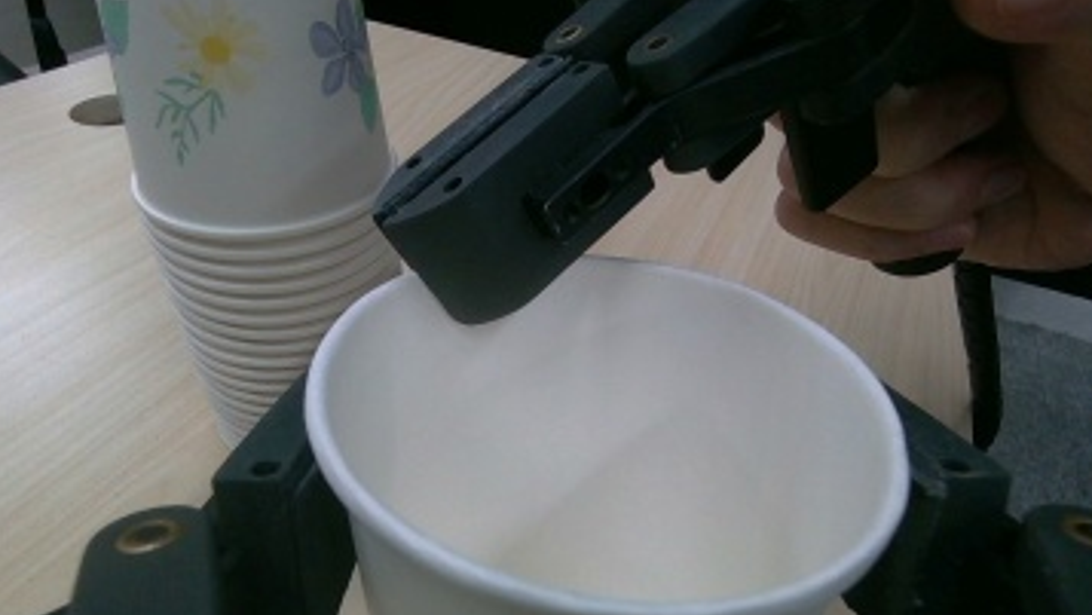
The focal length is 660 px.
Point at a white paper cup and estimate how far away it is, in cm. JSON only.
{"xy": [631, 448], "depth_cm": 10.1}
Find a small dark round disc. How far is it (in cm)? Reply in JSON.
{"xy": [99, 111], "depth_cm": 42.5}
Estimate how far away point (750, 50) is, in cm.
10.0
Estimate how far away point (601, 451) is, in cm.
10.3
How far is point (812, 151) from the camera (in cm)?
11.2
